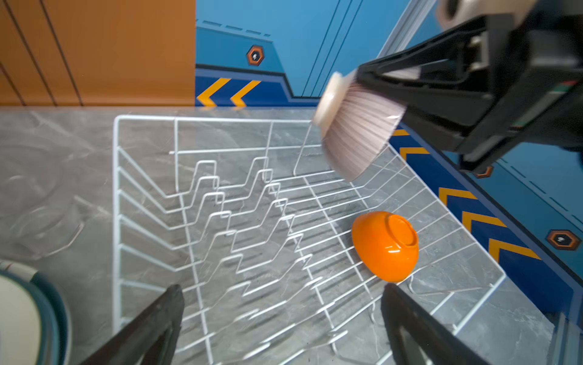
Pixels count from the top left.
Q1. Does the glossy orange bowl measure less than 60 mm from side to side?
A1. no

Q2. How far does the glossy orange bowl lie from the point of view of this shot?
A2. 320 mm

